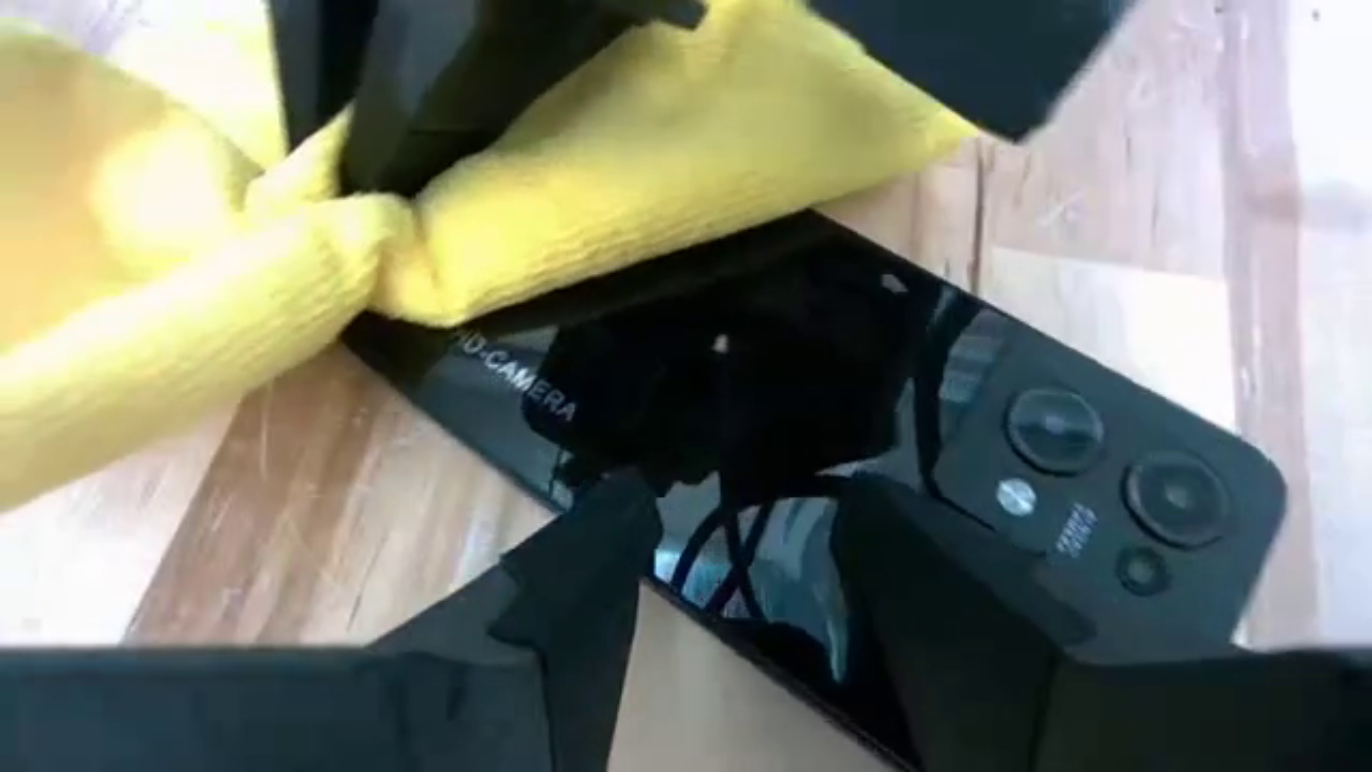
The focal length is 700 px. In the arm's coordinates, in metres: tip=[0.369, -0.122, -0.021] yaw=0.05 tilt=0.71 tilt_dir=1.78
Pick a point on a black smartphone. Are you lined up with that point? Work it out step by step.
Black smartphone: at (768, 367)
Where the gripper would land if it went straight down: (756, 519)
Gap right in the image ≈ 0.003 m
Gap up in the image ≈ 0.026 m
Image right, in the arm's axes = (cos(yaw), sin(yaw)) = (cos(0.05), sin(0.05)) = (0.999, 0.050)
Image up, in the arm's axes = (-sin(yaw), cos(yaw)) = (-0.050, 0.999)
Move = gap right × image right + gap up × image up = 0.003 × (0.999, 0.050) + 0.026 × (-0.050, 0.999) = (0.002, 0.026) m
Goal = tip + move = (0.369, -0.122) + (0.002, 0.026) = (0.371, -0.096) m
Distance to move = √(0.002² + 0.026²) = 0.026 m
Lined up (within 0.02 m)? 0.026 ≥ 0.02, so no
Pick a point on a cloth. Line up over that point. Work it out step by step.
Cloth: at (678, 131)
Where the gripper would land if it went straight down: (756, 519)
Gap right in the image ≈ -0.012 m
Gap up in the image ≈ 0.068 m
Image right, in the arm's axes = (cos(yaw), sin(yaw)) = (cos(0.05), sin(0.05)) = (0.999, 0.050)
Image up, in the arm's axes = (-sin(yaw), cos(yaw)) = (-0.050, 0.999)
Move = gap right × image right + gap up × image up = -0.012 × (0.999, 0.050) + 0.068 × (-0.050, 0.999) = (-0.015, 0.067) m
Goal = tip + move = (0.369, -0.122) + (-0.015, 0.067) = (0.354, -0.055) m
Distance to move = √((-0.015)² + 0.067²) = 0.069 m
Lined up before the move (within 0.02 m)? 0.069 ≥ 0.02, so no
